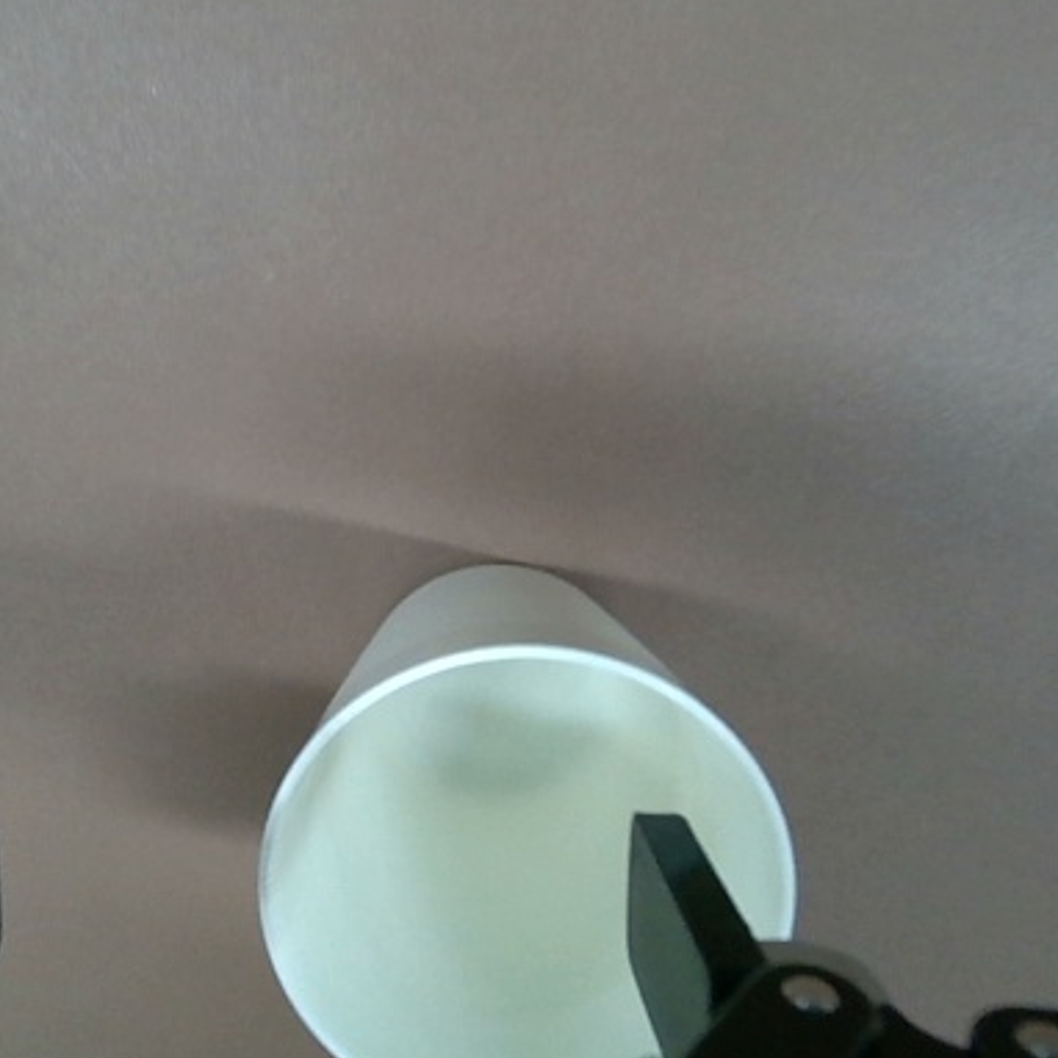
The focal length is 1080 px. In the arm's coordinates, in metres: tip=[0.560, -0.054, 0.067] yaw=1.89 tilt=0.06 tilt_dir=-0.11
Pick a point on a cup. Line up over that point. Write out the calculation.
Cup: pixel (486, 965)
Spot straight below the gripper: (316, 848)
Offset right in the image ≈ 0.028 m
Offset up in the image ≈ -0.028 m
Image right, in the arm's axes = (cos(yaw), sin(yaw)) = (cos(1.89), sin(1.89)) = (-0.314, 0.949)
Image up, in the arm's axes = (-sin(yaw), cos(yaw)) = (-0.949, -0.314)
Move = offset right × image right + offset up × image up = 0.028 × (-0.314, 0.949) + (-0.028) × (-0.949, -0.314) = (0.018, 0.035) m
Goal = tip + move = (0.560, -0.054) + (0.018, 0.035) = (0.578, -0.019) m
Distance to move = √(0.018² + 0.035²) = 0.039 m
Already lined up (within 0.02 m)? 0.039 ≥ 0.02, so no
